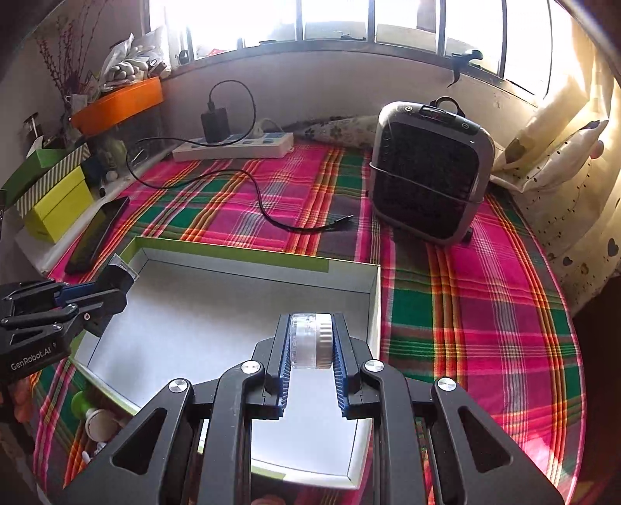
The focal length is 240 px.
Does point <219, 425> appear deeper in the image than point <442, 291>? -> Nope.
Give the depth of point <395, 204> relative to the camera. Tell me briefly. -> 0.225 m or so.
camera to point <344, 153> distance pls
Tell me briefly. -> Around 0.397 m.
